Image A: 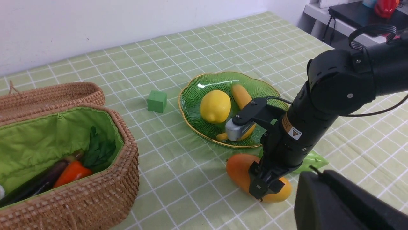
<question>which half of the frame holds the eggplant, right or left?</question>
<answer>left</answer>
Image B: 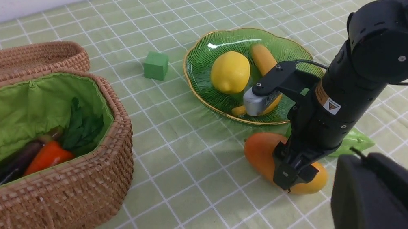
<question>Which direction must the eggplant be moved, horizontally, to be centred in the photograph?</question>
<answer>right</answer>
